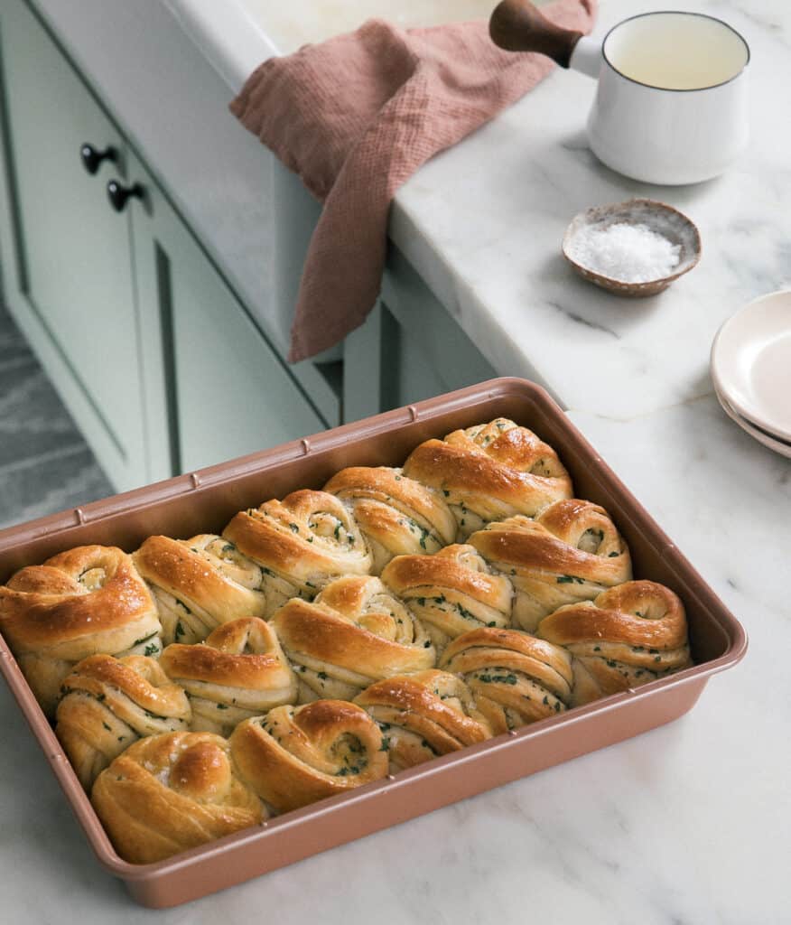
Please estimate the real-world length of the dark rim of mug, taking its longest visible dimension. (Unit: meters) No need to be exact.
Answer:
Somewhere around 0.1 m.
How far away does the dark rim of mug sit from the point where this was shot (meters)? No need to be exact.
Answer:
I'd estimate 1.4 m.
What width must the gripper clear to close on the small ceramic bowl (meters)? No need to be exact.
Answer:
Just about 0.1 m.
